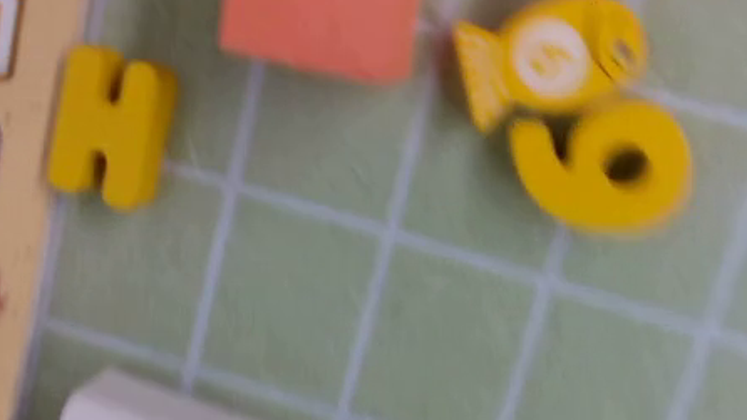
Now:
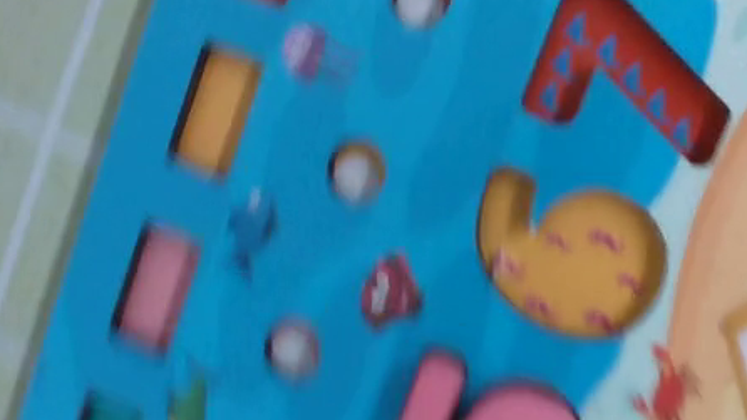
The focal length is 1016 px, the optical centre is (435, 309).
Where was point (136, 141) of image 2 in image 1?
out of view
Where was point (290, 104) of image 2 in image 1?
out of view
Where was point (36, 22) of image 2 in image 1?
out of view
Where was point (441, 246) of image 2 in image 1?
out of view
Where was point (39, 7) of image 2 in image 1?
out of view
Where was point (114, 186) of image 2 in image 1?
out of view
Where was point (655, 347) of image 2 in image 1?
out of view
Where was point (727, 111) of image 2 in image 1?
out of view
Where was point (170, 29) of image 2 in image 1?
out of view
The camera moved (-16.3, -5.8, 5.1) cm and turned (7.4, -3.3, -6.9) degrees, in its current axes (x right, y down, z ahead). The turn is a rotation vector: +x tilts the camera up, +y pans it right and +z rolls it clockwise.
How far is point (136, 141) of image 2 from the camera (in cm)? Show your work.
Same point in image 1: out of view, so can't triangulate
Depth by eye ≈ 21.8 cm
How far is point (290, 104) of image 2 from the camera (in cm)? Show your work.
Same point in image 1: out of view, so can't triangulate
Depth by eye ≈ 21.2 cm
